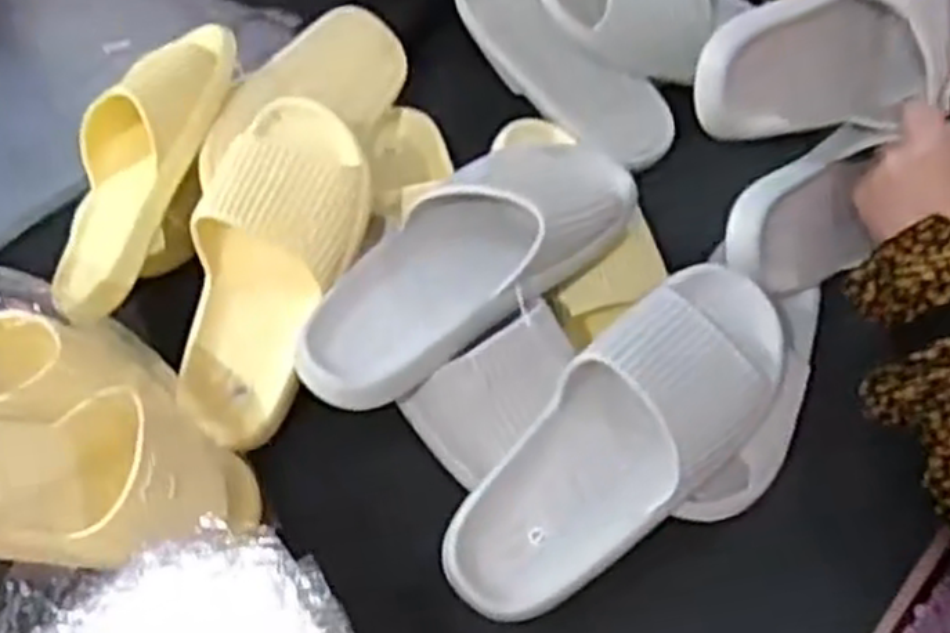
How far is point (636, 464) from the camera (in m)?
0.605
